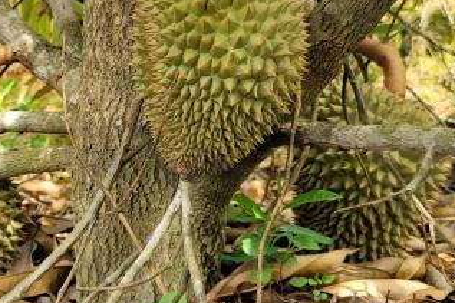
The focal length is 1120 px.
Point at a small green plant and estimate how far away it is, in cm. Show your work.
Pixel: (277, 236)
Opposite edges: (223, 254), (339, 197)
Apparent span = sqrt((339 - 223)^2 + (254 - 197)^2) = 129 px
Actual span ≈ 14.2 cm
Depth = focal length * actual span / apparent span = 1120 * 14.2 / 129 = 123.3 cm
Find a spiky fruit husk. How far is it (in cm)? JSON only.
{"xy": [216, 32], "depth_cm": 101.2}
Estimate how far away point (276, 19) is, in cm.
101.0
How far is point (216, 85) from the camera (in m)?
1.008
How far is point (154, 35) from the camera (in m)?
1.039
